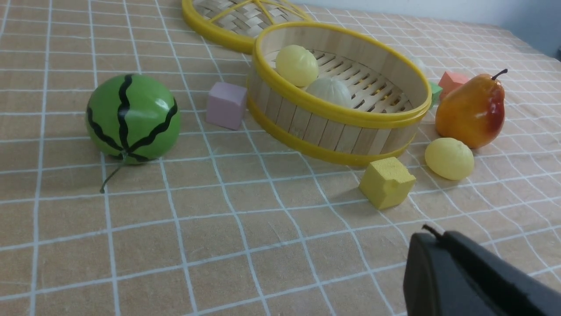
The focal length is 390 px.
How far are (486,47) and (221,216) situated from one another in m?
0.820

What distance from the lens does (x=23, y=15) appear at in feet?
1.653

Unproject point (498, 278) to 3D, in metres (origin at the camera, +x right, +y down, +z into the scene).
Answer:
(0.050, 0.027, 0.092)

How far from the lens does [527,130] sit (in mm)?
616

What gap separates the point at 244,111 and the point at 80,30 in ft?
0.839

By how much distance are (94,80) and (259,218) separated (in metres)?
0.251

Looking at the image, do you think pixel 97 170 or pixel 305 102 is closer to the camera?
pixel 97 170

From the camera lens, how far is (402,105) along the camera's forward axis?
19.60 inches

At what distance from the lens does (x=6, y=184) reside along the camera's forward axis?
1.018 feet

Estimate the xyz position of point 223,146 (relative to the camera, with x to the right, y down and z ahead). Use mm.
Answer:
(-61, -17, 408)

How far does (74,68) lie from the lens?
0.446 metres

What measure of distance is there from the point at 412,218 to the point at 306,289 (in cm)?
14.8

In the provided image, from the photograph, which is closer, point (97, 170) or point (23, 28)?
point (97, 170)

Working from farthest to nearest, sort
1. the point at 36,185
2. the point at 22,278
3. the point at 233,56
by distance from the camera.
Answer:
1. the point at 233,56
2. the point at 36,185
3. the point at 22,278

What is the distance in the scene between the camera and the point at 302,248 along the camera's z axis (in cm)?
33.2

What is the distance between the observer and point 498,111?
0.478m

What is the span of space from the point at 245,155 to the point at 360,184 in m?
0.123

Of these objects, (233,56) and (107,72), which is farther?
(233,56)

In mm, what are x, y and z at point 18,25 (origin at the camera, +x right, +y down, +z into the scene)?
(-323, -168, 484)

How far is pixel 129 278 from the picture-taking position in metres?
0.277

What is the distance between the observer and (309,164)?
42.0cm

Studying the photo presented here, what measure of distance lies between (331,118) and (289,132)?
5.3 cm

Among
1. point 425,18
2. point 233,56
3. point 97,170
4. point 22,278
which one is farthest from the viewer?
point 425,18
